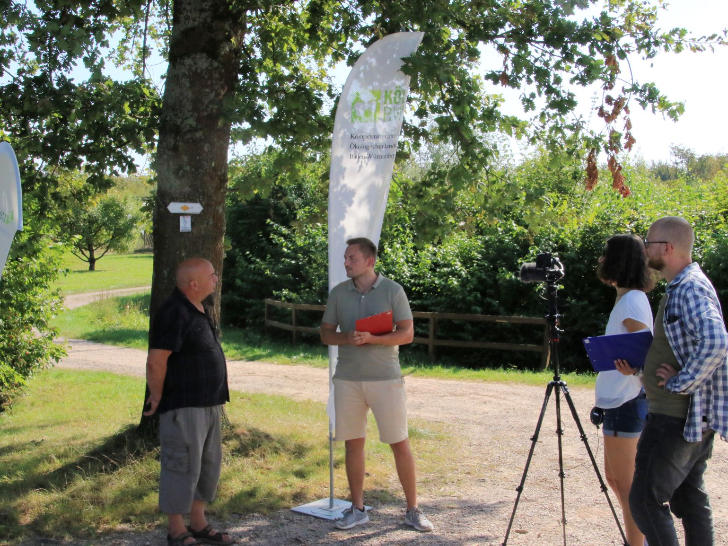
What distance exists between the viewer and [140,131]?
7.84m

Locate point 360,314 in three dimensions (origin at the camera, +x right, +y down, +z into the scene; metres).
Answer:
(-0.02, 0.28, 4.79)

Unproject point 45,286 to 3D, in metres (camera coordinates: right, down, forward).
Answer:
(-4.50, 0.18, 10.04)

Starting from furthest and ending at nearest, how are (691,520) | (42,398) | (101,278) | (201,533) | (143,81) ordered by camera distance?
(101,278) > (42,398) > (143,81) > (201,533) > (691,520)

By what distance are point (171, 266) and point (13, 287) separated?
13.9 ft

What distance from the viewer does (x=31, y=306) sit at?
9754 millimetres

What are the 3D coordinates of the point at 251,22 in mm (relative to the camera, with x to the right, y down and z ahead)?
(-1331, -2981, 8409)

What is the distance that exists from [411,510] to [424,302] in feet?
35.5

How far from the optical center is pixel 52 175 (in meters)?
8.16

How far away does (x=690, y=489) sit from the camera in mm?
3394

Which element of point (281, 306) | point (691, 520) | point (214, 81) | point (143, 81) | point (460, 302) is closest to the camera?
point (691, 520)

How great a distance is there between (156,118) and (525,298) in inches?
352

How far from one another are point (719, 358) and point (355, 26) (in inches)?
240

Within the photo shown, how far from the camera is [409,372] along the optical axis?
13.2m

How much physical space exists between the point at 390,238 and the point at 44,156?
15.3 ft

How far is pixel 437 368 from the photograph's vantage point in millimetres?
13583

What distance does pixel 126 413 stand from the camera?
29.1 feet

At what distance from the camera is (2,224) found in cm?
508

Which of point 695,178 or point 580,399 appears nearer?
point 580,399

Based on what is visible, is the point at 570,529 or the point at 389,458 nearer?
the point at 570,529

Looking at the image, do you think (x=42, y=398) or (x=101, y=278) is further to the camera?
(x=101, y=278)

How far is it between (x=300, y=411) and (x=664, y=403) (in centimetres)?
634

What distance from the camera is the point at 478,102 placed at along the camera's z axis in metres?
6.96
